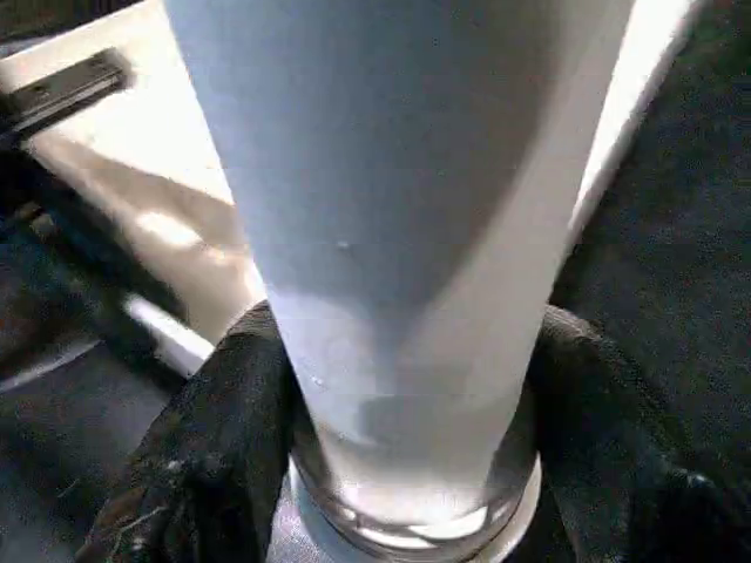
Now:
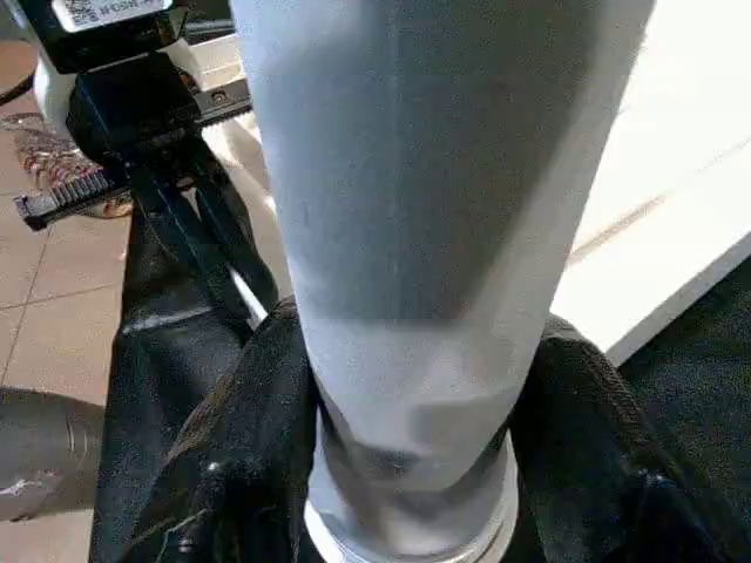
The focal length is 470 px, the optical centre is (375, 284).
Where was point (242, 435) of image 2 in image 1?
on the gripper
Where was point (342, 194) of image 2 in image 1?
moved
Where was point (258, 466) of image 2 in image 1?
on the gripper
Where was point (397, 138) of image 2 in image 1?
moved
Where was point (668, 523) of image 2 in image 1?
on the gripper
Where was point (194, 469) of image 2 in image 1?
on the gripper
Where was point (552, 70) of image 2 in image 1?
on the gripper
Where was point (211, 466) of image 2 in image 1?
on the gripper
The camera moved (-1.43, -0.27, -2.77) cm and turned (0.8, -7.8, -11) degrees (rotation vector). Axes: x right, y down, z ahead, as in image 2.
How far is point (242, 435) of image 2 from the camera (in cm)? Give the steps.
Match in image 1: it moves with the camera, so can't triangulate
Depth by eye ≈ 6.6 cm
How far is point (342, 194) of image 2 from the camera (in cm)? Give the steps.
Match in image 1: it moved, so can't triangulate
Depth by eye ≈ 5.5 cm
